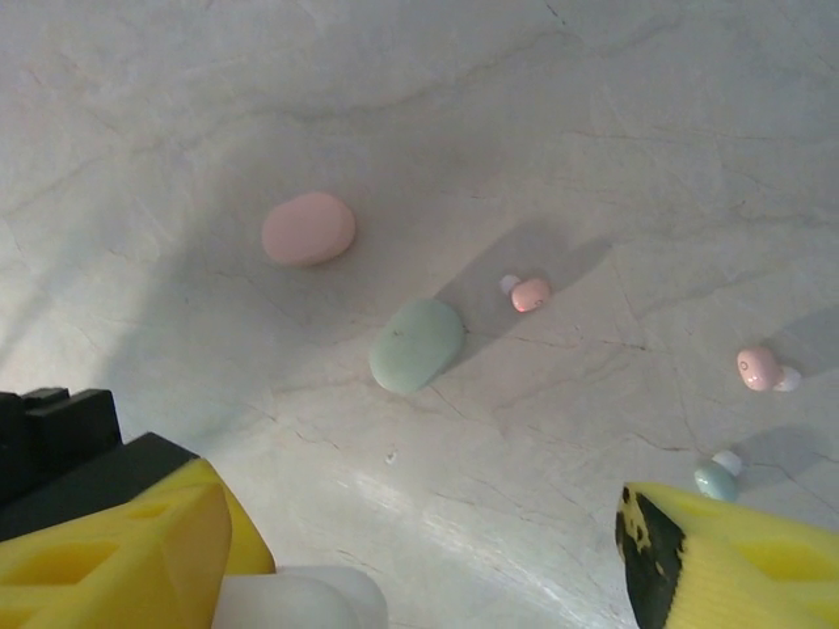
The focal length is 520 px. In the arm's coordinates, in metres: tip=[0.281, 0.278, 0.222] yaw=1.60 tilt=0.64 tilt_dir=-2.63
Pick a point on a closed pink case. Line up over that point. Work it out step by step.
Closed pink case: pixel (308, 229)
Spot straight below the gripper: (540, 411)
Offset right in the image ≈ -0.134 m
Offset up in the image ≈ 0.111 m
Image right, in the arm's axes = (cos(yaw), sin(yaw)) = (cos(1.60), sin(1.60)) = (-0.029, 1.000)
Image up, in the arm's axes = (-sin(yaw), cos(yaw)) = (-1.000, -0.029)
Move = offset right * image right + offset up * image up = -0.134 * (-0.029, 1.000) + 0.111 * (-1.000, -0.029) = (-0.107, -0.137) m
Target = tip + move = (0.281, 0.278) + (-0.107, -0.137) = (0.174, 0.141) m
Length of the move = sqrt((-0.107)^2 + (-0.137)^2) = 0.174 m
Lined up before the move (within 0.02 m)? 0.174 >= 0.02, so no
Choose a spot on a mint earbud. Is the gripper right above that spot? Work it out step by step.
Mint earbud: pixel (715, 478)
Spot straight below the gripper: (540, 411)
Offset right in the image ≈ 0.084 m
Offset up in the image ≈ -0.030 m
Image right, in the arm's axes = (cos(yaw), sin(yaw)) = (cos(1.60), sin(1.60)) = (-0.029, 1.000)
Image up, in the arm's axes = (-sin(yaw), cos(yaw)) = (-1.000, -0.029)
Move = offset right * image right + offset up * image up = 0.084 * (-0.029, 1.000) + (-0.030) * (-1.000, -0.029) = (0.028, 0.085) m
Target = tip + move = (0.281, 0.278) + (0.028, 0.085) = (0.309, 0.363) m
Length of the move = sqrt(0.028^2 + 0.085^2) = 0.089 m
Lined up (within 0.02 m)? 0.089 >= 0.02, so no
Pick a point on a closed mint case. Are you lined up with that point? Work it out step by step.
Closed mint case: pixel (416, 345)
Spot straight below the gripper: (540, 411)
Offset right in the image ≈ -0.064 m
Offset up in the image ≈ 0.038 m
Image right, in the arm's axes = (cos(yaw), sin(yaw)) = (cos(1.60), sin(1.60)) = (-0.029, 1.000)
Image up, in the arm's axes = (-sin(yaw), cos(yaw)) = (-1.000, -0.029)
Move = offset right * image right + offset up * image up = -0.064 * (-0.029, 1.000) + 0.038 * (-1.000, -0.029) = (-0.036, -0.065) m
Target = tip + move = (0.281, 0.278) + (-0.036, -0.065) = (0.245, 0.213) m
Length of the move = sqrt((-0.036)^2 + (-0.065)^2) = 0.074 m
Lined up (within 0.02 m)? 0.074 >= 0.02, so no
